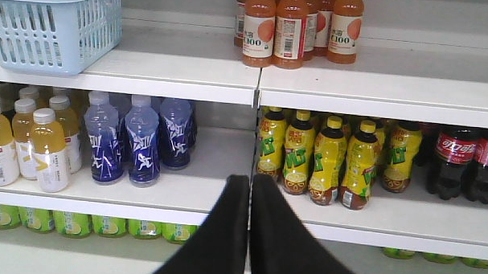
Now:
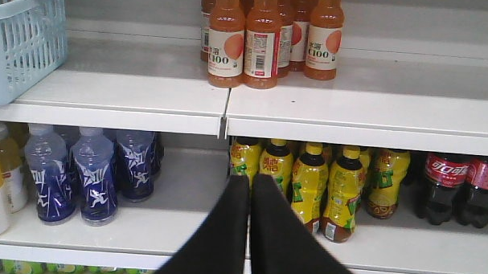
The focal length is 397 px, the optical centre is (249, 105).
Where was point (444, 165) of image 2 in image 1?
[454, 143]
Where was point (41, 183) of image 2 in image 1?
[97, 147]
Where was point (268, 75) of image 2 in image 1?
[295, 57]
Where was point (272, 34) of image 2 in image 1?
[300, 20]
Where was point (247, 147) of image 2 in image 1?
[274, 122]
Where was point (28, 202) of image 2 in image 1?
[83, 166]
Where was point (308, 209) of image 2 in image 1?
[328, 177]
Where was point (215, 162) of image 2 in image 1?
[243, 139]
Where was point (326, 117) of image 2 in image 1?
[345, 92]
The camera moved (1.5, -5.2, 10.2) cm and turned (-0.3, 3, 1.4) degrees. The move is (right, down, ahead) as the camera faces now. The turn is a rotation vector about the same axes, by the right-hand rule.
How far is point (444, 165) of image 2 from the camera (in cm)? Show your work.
Same point in image 1: (454, 143)
Lens distortion: small
Without the rotation = (454, 143) rotated by (0.3, -3, -1.4) degrees = (429, 135)
Disparity in y = 135 - 165 = -30 px
Pixels from centre = 135 - 105 = 30 px
Depth = (focal length * move down - pixels from centre * move ahead) / disparity = (397 * (-5.2) - 30 * 10.2) / (-30) = (-2064.4 - 306) / (-30) = -2370.4 / (-30) = 79.0 cm
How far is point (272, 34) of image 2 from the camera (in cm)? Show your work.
Same point in image 1: (300, 20)
Lens distortion: small
Without the rotation = (300, 20) rotated by (0.3, -3, -1.4) degrees = (277, 17)
Disparity in y = 17 - 34 = -17 px
Pixels from centre = 17 - 105 = -88 px
Depth = (focal length * move down - pixels from centre * move ahead) / disparity = (397 * (-5.2) - (-88) * 10.2) / (-17) = (-2064.4 - (-897.6)) / (-17) = -1166.8 / (-17) = 68.6 cm
